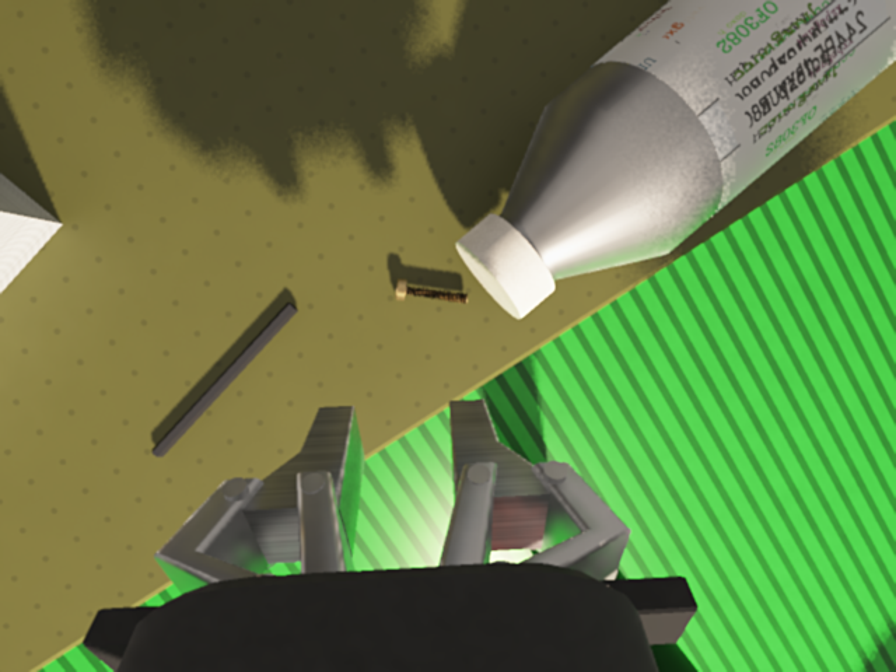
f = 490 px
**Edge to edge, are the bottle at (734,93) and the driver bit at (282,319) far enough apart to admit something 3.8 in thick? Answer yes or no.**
no

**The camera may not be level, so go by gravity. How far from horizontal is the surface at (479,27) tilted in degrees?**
0

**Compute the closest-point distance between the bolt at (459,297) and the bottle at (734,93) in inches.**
0.4

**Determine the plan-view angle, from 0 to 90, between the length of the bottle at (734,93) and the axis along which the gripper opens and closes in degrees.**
37

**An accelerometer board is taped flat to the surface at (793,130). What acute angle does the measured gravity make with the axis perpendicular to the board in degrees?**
48

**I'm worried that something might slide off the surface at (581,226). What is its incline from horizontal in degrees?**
29

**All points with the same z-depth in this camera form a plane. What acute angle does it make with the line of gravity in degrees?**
83

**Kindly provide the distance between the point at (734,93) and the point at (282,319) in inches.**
5.8

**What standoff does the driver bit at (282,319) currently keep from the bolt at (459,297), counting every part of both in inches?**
1.3

